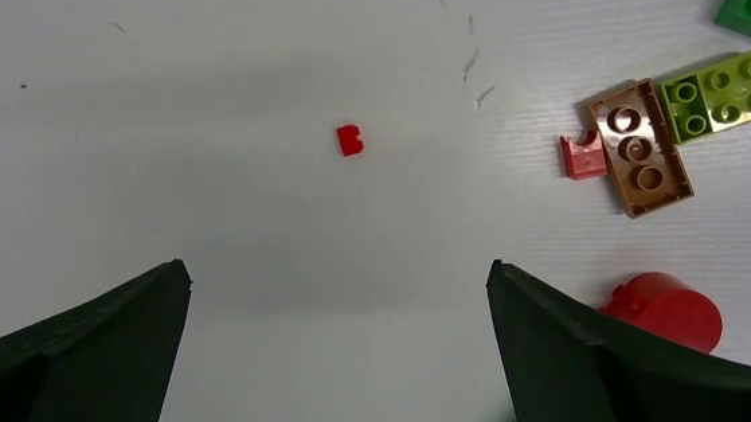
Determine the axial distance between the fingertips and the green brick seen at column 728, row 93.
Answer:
The green brick seen at column 728, row 93: 0.117 meters.
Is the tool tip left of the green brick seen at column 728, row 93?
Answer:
Yes
